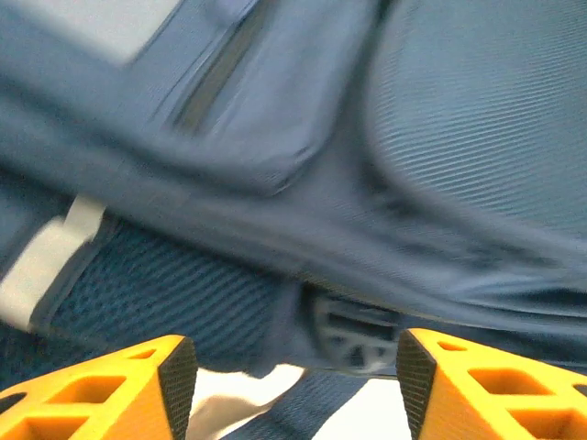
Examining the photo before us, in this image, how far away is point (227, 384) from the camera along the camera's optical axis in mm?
166

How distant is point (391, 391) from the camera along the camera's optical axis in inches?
8.15

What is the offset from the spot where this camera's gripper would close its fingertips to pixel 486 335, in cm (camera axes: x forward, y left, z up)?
(5.3, -8.1, -1.5)

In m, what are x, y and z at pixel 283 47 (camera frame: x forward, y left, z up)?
(0.140, 0.002, 0.067)

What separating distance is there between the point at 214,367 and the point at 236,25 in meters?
0.127

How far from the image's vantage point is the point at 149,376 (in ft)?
0.226

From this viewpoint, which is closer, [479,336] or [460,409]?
[460,409]

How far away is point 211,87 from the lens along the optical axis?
0.126 metres

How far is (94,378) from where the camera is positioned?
0.233ft

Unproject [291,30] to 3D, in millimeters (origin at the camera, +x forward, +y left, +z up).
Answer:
(142, -1, 75)

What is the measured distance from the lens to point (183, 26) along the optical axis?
0.416ft

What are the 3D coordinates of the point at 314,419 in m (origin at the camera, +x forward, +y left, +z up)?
(0.184, -0.013, -0.105)

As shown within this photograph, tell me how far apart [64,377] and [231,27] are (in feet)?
0.405

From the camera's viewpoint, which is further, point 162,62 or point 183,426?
point 162,62

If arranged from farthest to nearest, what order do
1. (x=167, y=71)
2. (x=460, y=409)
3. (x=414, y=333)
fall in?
(x=167, y=71)
(x=414, y=333)
(x=460, y=409)

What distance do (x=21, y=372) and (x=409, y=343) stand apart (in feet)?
0.448

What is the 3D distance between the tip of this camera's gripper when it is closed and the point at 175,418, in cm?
3.2

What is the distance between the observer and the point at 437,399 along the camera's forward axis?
0.070m

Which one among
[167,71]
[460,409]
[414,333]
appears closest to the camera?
[460,409]

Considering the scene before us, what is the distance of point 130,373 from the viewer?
0.231ft

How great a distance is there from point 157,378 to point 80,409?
0.049 ft

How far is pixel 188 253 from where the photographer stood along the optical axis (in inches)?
5.15

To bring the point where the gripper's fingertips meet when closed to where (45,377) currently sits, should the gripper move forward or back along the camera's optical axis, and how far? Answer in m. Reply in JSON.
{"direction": "back", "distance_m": 0.024}

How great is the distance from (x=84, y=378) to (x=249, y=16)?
130mm

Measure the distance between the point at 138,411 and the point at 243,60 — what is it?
117mm

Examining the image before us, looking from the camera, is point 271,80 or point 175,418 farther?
point 271,80

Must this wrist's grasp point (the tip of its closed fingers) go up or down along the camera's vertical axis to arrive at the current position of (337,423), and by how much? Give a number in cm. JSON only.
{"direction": "down", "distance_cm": 7.6}
